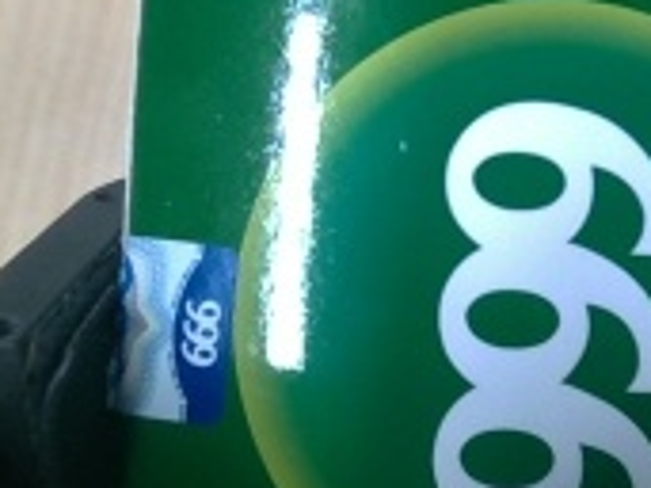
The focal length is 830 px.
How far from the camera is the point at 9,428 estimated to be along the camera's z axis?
0.070m

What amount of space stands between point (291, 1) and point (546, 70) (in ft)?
0.078

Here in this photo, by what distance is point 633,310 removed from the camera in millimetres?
71

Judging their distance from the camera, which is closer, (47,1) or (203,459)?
(203,459)

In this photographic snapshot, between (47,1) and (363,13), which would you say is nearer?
(363,13)

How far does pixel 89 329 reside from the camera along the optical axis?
0.075 meters

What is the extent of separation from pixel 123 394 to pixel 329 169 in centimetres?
2.8

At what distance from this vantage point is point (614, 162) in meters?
0.070

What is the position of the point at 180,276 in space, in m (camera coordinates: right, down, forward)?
(-0.013, 0.003, 0.077)

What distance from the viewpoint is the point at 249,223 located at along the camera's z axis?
0.076 m

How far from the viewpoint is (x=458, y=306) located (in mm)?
73

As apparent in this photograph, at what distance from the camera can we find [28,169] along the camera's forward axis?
237 mm

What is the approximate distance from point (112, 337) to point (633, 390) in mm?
47

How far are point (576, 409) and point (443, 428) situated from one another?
0.46 inches

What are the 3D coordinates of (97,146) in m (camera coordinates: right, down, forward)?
(-0.062, -0.027, 0.234)

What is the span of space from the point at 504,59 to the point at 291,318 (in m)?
0.030

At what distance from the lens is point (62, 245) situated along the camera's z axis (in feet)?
0.264

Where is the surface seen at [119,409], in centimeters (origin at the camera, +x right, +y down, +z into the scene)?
(-1.8, 1.5, 7.9)

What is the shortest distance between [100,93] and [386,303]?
0.180 m

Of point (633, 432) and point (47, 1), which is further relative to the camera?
point (47, 1)

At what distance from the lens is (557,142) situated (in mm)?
71
